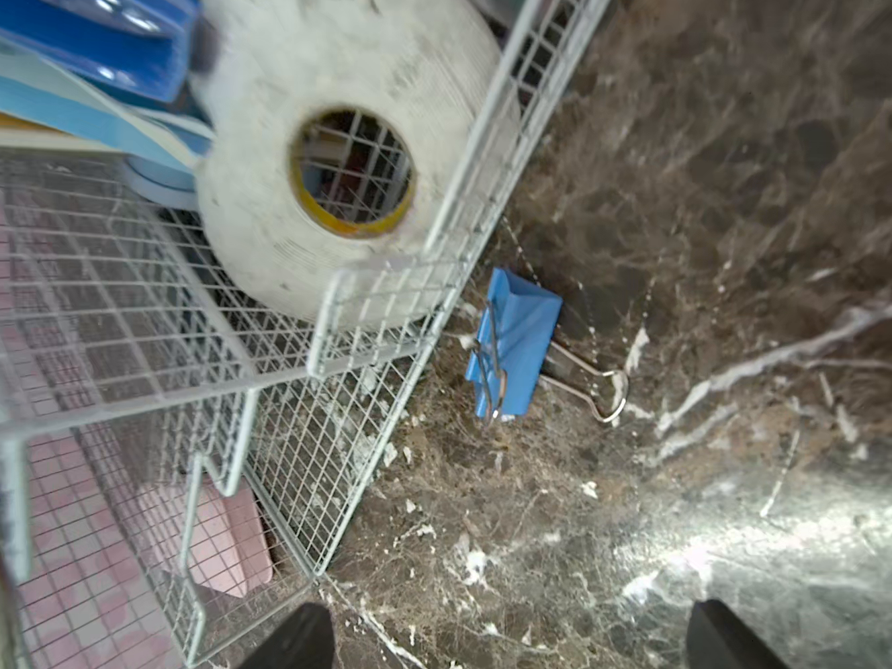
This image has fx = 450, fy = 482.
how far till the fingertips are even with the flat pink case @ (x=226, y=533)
Approximately 19.8 centimeters
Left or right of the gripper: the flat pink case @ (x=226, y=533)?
Left
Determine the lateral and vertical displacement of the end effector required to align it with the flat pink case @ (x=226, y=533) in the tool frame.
Left by 22.0 centimeters, down by 17.4 centimeters
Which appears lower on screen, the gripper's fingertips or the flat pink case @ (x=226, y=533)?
The gripper's fingertips
